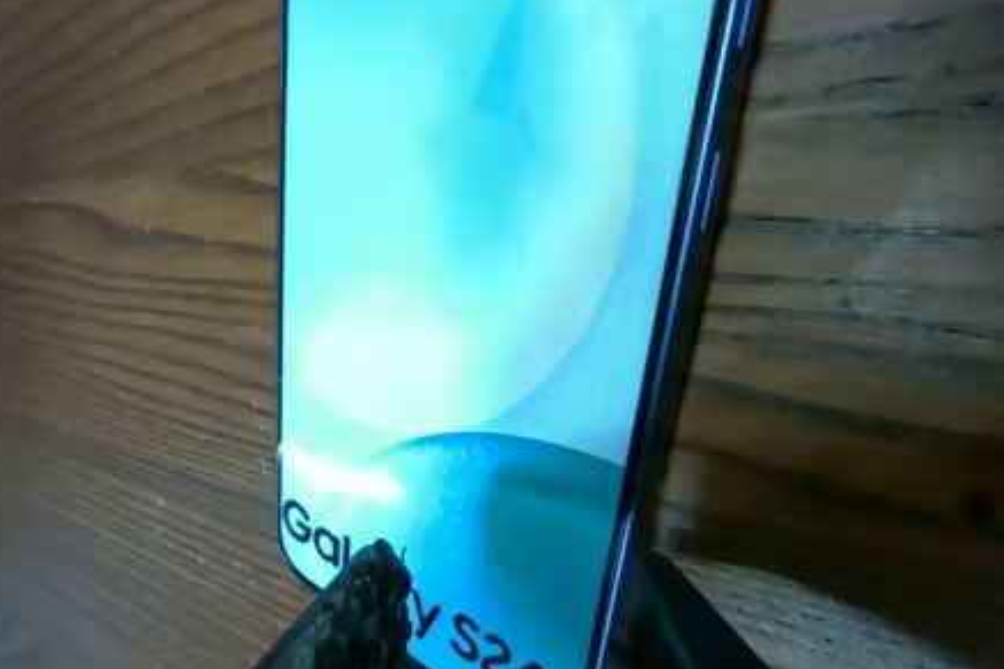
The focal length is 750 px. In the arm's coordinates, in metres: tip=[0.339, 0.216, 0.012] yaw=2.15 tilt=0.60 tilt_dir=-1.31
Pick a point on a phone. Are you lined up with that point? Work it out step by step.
Phone: pixel (522, 33)
Spot straight below the gripper: (581, 538)
Offset right in the picture: about -0.009 m
Offset up in the picture: about 0.068 m
Picture right, in the arm's axes = (cos(yaw), sin(yaw)) = (cos(2.15), sin(2.15)) = (-0.547, 0.837)
Picture up, in the arm's axes = (-sin(yaw), cos(yaw)) = (-0.837, -0.547)
Move = offset right * picture right + offset up * picture up = -0.009 * (-0.547, 0.837) + 0.068 * (-0.837, -0.547) = (-0.052, -0.045) m
New position = tip + move = (0.339, 0.216) + (-0.052, -0.045) = (0.287, 0.171) m
Length of the move = sqrt((-0.052)^2 + (-0.045)^2) = 0.069 m
Lined up (within 0.02 m)? 0.069 >= 0.02, so no
